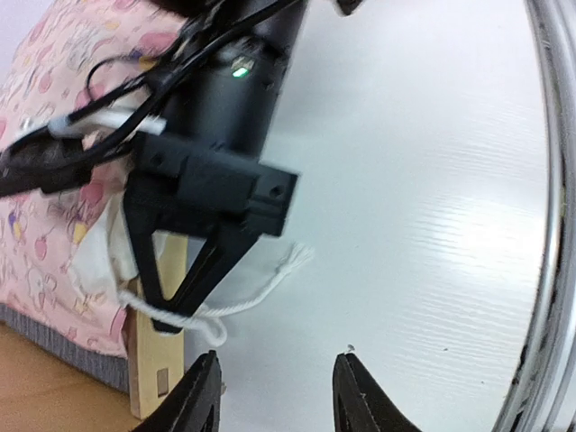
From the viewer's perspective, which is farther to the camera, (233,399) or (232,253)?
(233,399)

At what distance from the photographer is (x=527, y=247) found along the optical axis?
0.637 ft

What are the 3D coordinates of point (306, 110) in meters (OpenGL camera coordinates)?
(0.018, 0.097, -0.273)

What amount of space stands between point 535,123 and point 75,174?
33.8 cm

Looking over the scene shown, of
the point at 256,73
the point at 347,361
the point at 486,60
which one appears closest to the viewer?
the point at 347,361

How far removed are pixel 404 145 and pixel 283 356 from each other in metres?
0.20

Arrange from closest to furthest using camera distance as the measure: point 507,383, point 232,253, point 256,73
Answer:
point 256,73
point 232,253
point 507,383

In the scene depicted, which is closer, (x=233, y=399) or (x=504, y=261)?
(x=504, y=261)

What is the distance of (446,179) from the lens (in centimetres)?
22.5

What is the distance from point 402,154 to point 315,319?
0.15 meters

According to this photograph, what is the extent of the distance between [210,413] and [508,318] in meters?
0.23

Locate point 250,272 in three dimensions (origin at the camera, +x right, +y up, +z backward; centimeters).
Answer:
(-3.3, -4.9, -26.1)

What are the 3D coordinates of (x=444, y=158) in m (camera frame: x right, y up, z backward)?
(0.129, 0.047, -0.228)

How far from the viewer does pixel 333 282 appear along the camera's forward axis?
0.782 feet

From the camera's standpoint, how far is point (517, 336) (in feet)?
0.60

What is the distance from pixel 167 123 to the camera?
12.7cm

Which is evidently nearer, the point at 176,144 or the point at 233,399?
the point at 176,144

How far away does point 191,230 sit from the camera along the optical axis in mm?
144

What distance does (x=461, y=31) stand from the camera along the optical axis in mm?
239

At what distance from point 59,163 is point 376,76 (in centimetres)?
26.0

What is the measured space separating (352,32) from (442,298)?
0.874ft

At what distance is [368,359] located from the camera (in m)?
0.22

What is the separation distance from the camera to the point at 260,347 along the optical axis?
246 millimetres
